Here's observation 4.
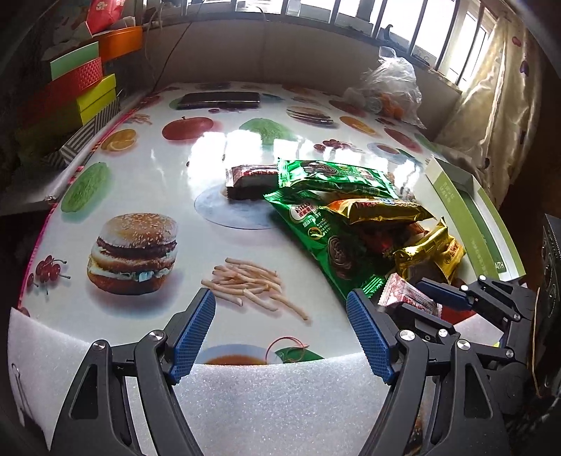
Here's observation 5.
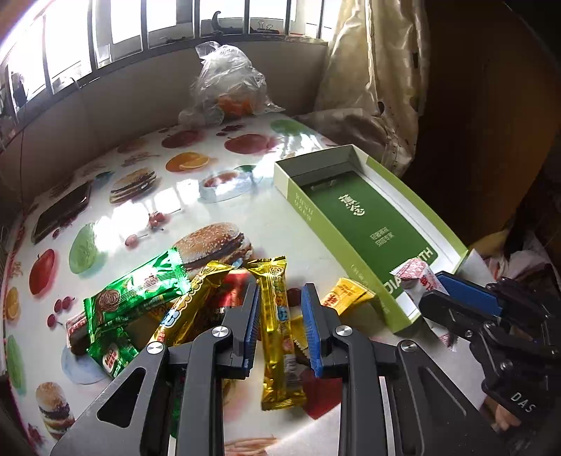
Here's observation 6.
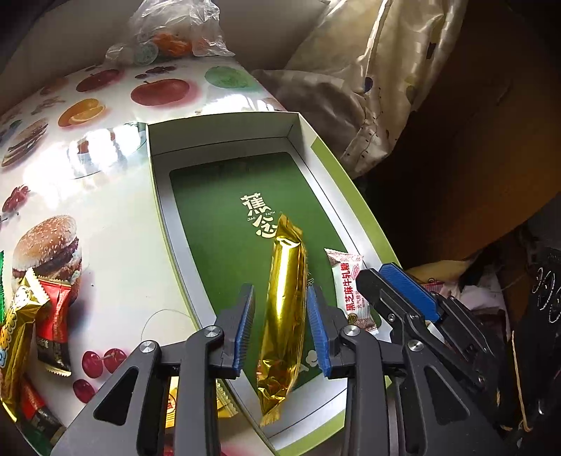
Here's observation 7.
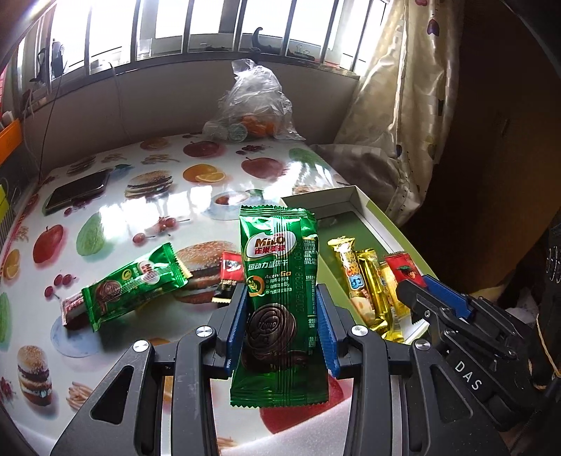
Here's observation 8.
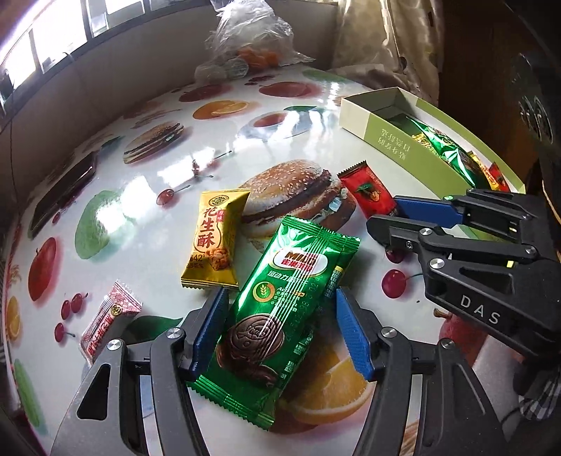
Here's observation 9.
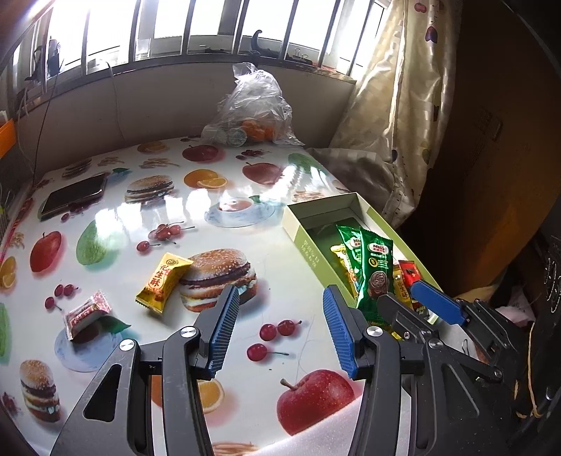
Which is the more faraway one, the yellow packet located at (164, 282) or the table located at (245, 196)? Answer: table
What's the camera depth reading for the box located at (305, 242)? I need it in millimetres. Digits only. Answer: 271
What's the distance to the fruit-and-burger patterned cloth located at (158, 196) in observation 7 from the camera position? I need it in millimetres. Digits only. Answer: 309
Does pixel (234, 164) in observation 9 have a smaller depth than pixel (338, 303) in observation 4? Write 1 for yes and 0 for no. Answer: 0
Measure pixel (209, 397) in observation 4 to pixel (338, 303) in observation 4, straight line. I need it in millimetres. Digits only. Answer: 118
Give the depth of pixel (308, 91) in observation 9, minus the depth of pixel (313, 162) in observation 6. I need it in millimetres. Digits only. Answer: 377
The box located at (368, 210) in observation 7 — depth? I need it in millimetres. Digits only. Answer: 332
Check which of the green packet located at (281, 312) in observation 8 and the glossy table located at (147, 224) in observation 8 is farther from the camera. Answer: glossy table
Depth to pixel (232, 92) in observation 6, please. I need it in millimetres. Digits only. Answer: 242
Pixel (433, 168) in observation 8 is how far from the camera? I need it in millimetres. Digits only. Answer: 153
